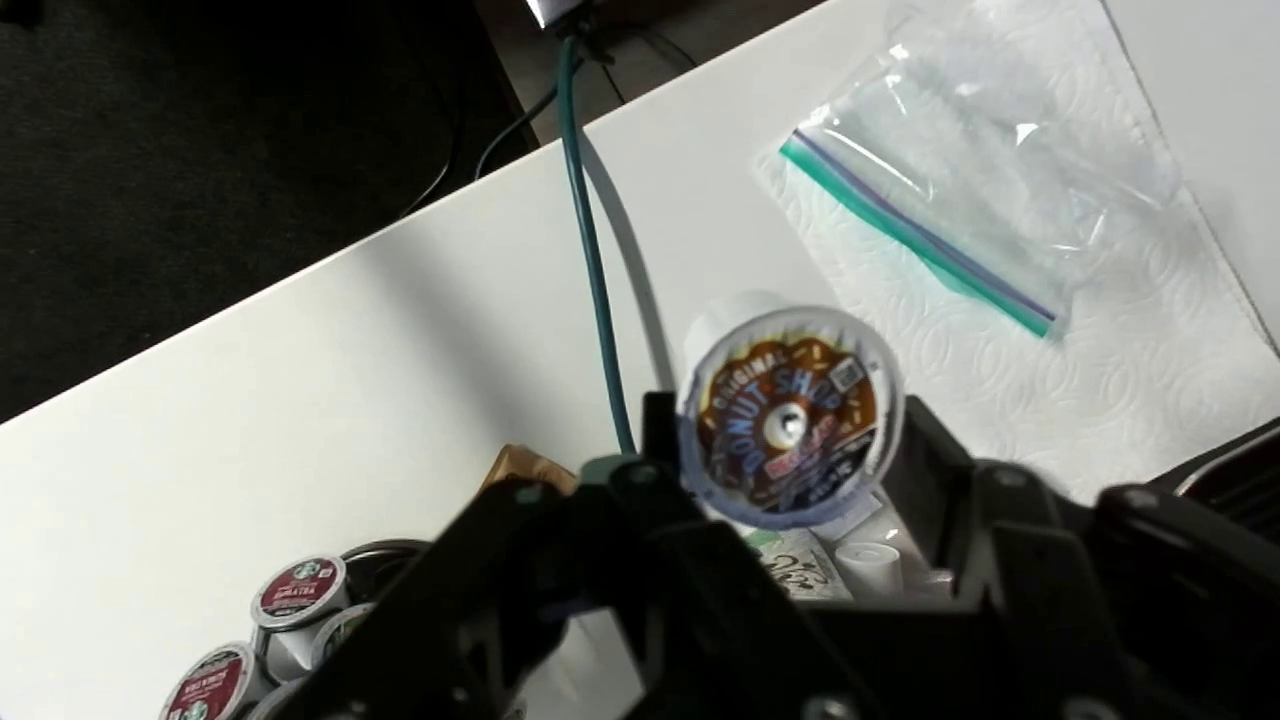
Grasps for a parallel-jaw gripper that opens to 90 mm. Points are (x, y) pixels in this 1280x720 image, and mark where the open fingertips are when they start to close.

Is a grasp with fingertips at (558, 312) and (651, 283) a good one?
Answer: Yes

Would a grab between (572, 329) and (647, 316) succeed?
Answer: Yes

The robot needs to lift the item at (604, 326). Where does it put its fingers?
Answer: [[579, 297], [629, 289]]

